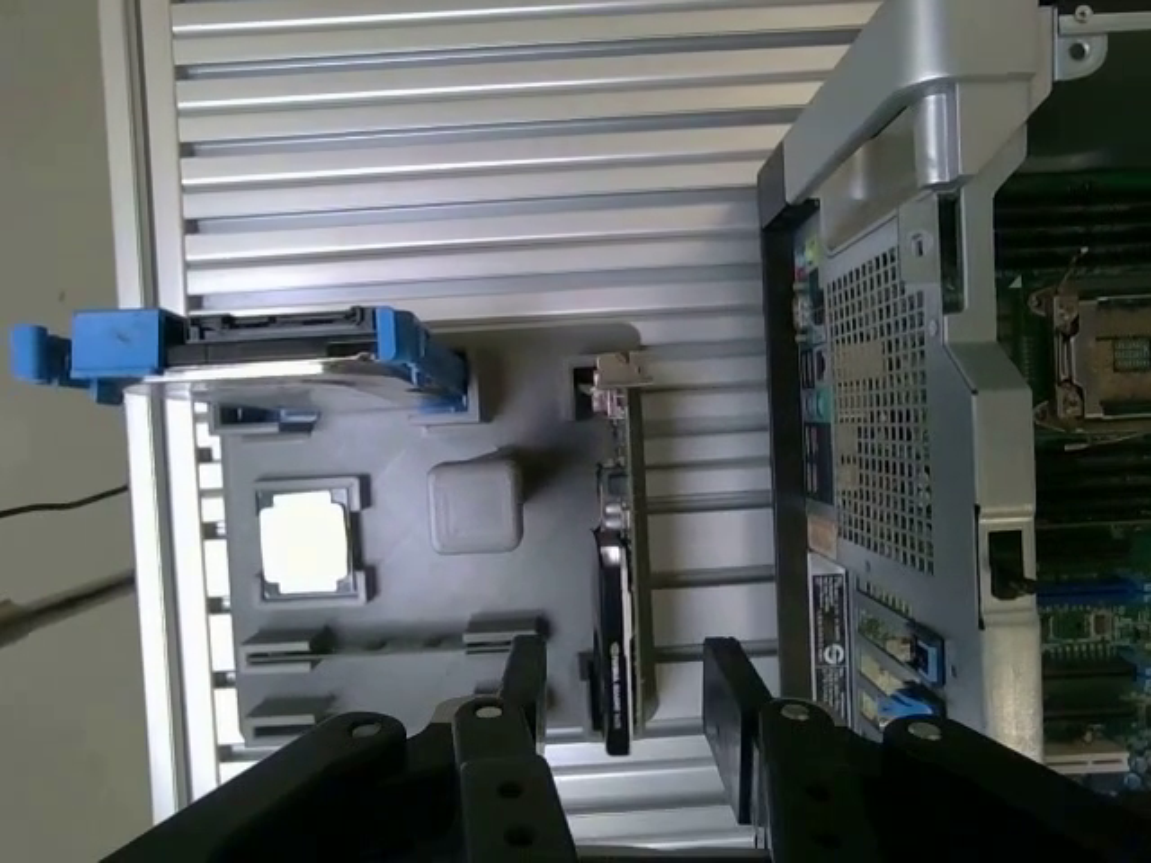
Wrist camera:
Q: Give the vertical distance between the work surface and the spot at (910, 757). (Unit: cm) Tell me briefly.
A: It's 26.9 cm up.
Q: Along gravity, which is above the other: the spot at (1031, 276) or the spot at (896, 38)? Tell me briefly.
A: The spot at (896, 38) is higher.
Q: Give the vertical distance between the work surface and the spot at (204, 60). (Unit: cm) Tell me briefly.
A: It's 0.0 cm up.
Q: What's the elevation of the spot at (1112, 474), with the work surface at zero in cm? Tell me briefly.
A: It's 2.4 cm up.
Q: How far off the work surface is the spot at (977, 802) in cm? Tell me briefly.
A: Its height is 27.7 cm.
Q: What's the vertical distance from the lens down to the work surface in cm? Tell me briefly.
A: It's 36.9 cm up.
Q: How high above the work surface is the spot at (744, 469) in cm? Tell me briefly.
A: It's 0.0 cm up.
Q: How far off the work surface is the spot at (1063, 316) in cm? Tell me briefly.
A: It's 2.6 cm up.
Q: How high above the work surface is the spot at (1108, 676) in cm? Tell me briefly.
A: Its height is 2.2 cm.
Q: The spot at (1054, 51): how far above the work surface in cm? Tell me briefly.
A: Its height is 16.9 cm.
